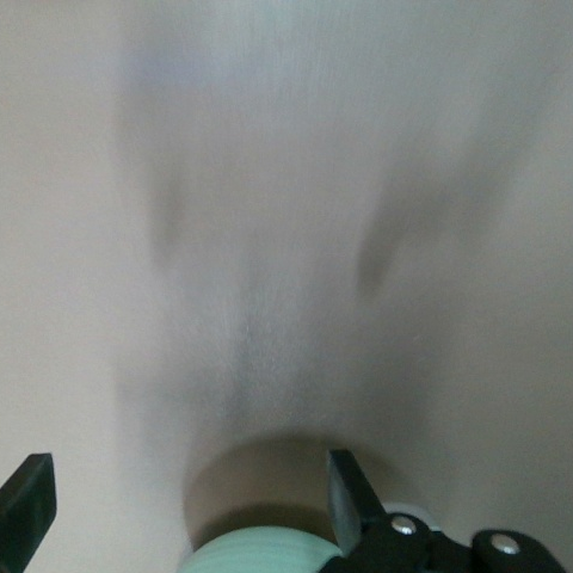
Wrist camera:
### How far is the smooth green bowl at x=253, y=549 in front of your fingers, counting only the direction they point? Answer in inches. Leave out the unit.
1.9

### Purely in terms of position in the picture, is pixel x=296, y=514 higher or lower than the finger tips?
lower

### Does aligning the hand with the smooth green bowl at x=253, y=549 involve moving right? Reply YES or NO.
YES

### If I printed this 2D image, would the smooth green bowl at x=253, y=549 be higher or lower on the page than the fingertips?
lower

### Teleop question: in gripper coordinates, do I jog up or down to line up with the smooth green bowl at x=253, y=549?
down

